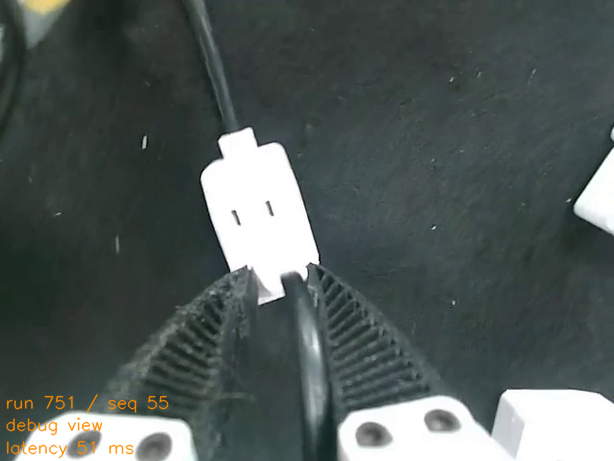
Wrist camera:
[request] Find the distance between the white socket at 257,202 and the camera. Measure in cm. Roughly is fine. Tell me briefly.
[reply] It's about 13 centimetres away.
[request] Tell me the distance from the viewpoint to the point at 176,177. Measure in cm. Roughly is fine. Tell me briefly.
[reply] 14 centimetres or so.
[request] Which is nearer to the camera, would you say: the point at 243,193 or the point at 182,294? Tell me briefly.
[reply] Pretty sure it's the point at 243,193.
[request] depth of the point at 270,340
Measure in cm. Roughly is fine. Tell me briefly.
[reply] 16 centimetres.
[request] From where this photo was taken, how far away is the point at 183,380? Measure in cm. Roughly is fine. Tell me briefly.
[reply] It's about 9 centimetres away.
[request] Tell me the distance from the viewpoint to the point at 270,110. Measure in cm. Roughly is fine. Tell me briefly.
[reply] Depth: 14 centimetres.
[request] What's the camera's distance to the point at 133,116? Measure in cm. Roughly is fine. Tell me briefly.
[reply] The depth is 14 centimetres.
